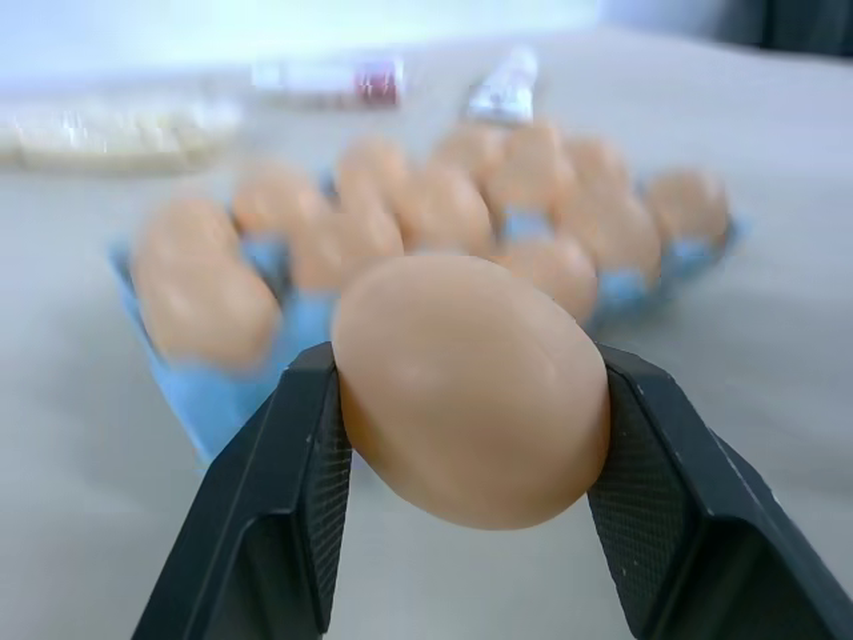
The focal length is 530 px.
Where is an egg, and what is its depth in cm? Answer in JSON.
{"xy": [475, 406], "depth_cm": 7.5}
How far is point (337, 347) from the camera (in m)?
0.085
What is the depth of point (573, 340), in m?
0.083
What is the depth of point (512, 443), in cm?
7.4
